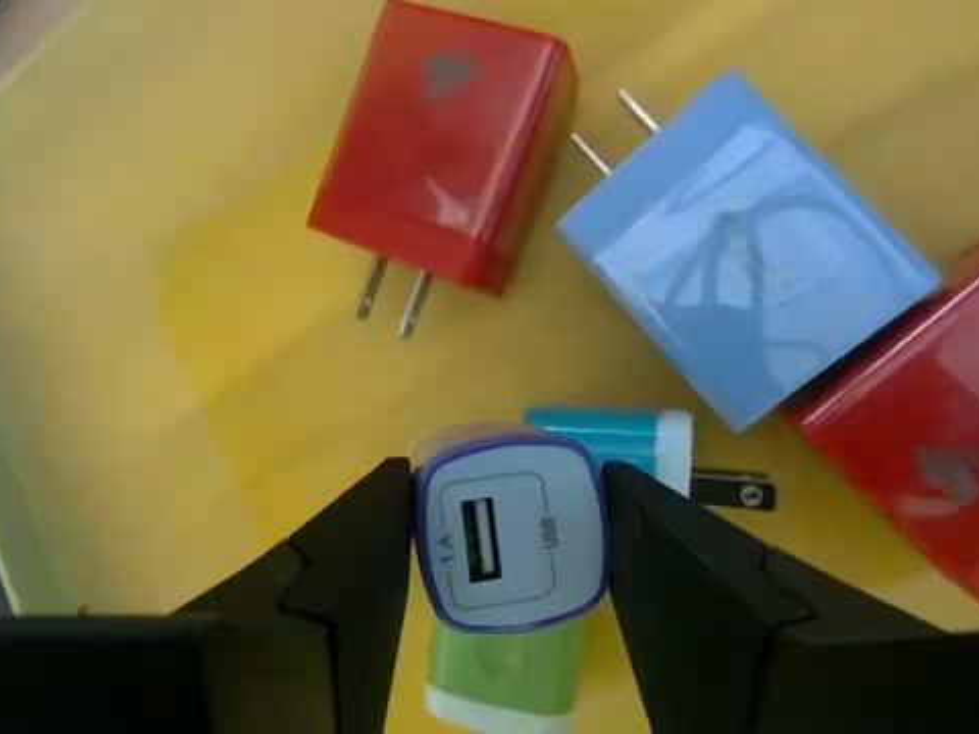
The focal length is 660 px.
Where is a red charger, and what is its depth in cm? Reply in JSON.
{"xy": [441, 149], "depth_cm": 14.4}
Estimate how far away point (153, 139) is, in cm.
16.9
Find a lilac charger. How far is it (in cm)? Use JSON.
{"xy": [512, 535], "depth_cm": 9.5}
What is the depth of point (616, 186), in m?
0.13
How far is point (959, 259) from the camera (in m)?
0.13
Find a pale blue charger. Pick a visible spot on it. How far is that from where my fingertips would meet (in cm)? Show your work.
Where the fingertips would meet: pixel (503, 489), depth ~ 11.0 cm
Pale blue charger: pixel (743, 249), depth ~ 12.3 cm
Ahead = object depth - fingertip depth = 12.3 - 11.0 = 1.3 cm
Right of the fingertips ~ 4.6 cm
Down from the fingertips ~ -4.2 cm
Total distance = sqrt(ahead**2 + right**2 + down**2) = sqrt(1.3**2 + 4.6**2 + (-4.2)**2) = 6.4 cm
